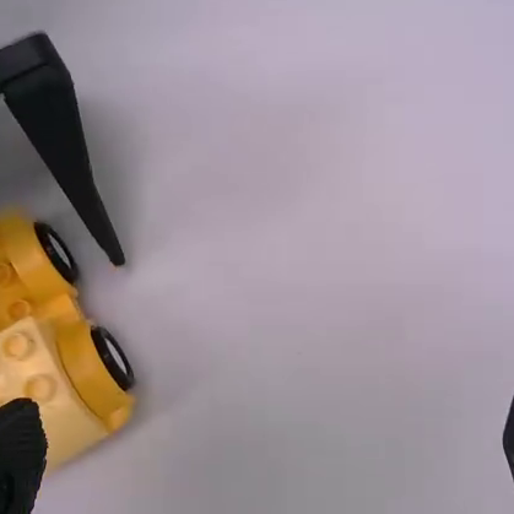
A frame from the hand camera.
Input: how far is the pale block at (22,377) in front of gripper along the direction its pointing
I need it in centimetres.
Output: 5.1 cm
Input: Test item: indicate whether the pale block at (22,377) is located left or right of the gripper.
Output: left
